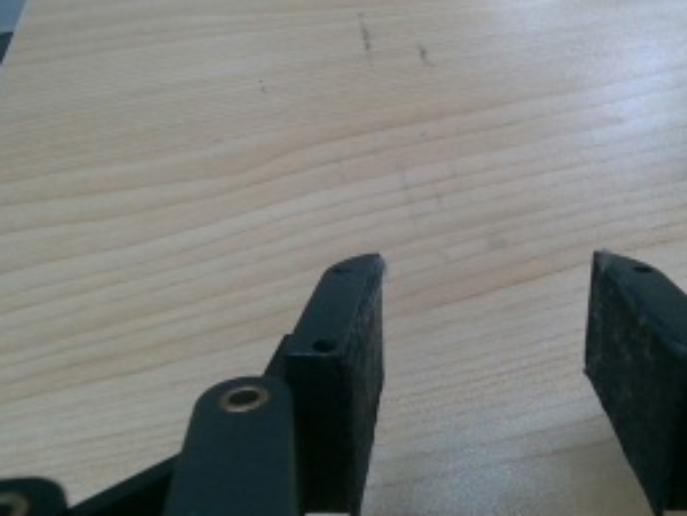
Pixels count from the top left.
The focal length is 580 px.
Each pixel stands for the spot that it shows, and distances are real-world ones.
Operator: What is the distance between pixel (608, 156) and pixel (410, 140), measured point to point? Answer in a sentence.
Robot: The vector from pixel (608, 156) to pixel (410, 140) has a length of 2.6 inches.
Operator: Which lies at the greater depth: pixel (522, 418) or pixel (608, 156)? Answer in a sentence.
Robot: Between pixel (522, 418) and pixel (608, 156), the more distant from the lens is pixel (608, 156).
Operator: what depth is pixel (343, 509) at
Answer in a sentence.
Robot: The distance from the camera to pixel (343, 509) is 3.1 inches.
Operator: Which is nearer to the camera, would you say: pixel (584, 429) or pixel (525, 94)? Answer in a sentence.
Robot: Of pixel (525, 94) and pixel (584, 429), the one nearer the lens is pixel (584, 429).
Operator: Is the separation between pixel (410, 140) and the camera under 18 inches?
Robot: Yes
